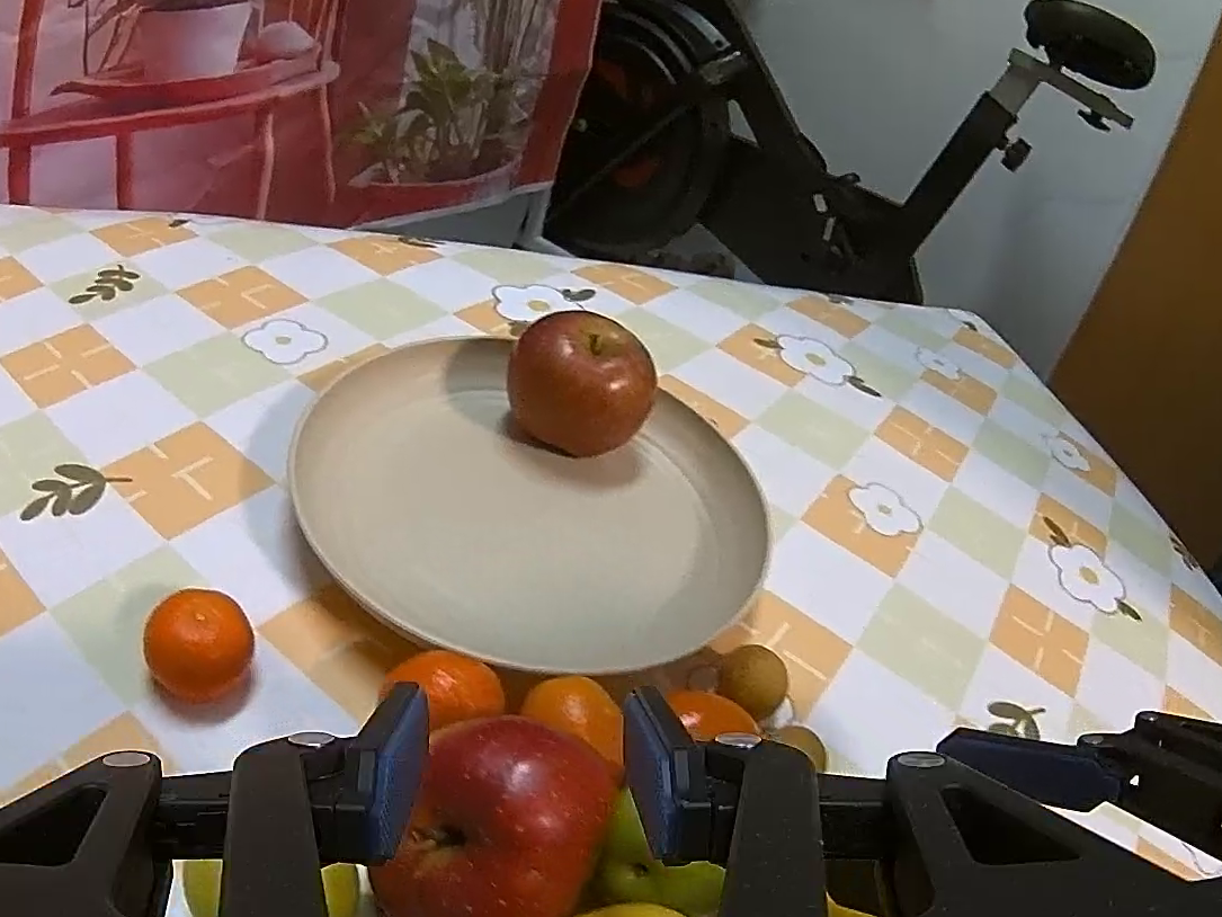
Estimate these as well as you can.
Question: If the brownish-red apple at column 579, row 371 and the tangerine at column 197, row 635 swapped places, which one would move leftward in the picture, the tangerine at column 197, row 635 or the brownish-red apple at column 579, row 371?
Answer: the brownish-red apple

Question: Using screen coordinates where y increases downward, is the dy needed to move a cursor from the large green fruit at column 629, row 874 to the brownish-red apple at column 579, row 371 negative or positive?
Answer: negative

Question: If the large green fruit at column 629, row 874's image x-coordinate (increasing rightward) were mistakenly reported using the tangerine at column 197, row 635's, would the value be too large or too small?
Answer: too small

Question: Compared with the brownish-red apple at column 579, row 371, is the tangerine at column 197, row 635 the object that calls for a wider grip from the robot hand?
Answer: no

